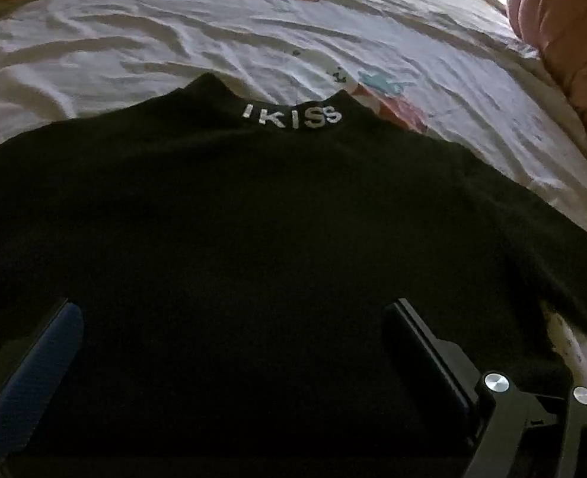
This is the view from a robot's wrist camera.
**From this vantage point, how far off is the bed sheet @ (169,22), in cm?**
35.4 centimetres

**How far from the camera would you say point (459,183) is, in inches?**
11.7 inches

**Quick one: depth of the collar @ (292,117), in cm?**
30.0 centimetres

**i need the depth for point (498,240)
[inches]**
10.7 inches

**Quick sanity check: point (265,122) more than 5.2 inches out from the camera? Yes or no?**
yes

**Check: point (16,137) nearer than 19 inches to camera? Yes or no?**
yes

